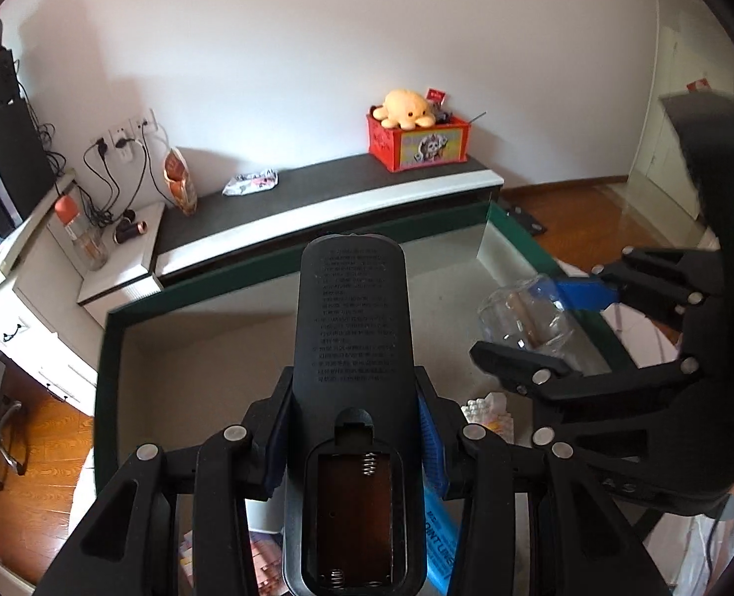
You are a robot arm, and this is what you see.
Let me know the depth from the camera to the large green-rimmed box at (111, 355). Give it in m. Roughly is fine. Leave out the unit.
0.14
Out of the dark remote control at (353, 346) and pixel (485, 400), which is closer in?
dark remote control at (353, 346)
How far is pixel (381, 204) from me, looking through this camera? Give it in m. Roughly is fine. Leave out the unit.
0.86
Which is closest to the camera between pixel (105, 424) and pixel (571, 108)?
pixel (105, 424)
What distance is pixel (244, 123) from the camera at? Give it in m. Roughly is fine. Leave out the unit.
0.85
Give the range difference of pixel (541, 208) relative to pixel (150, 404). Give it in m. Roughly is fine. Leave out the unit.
1.43
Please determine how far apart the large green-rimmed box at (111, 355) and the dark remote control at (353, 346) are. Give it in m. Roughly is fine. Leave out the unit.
0.16
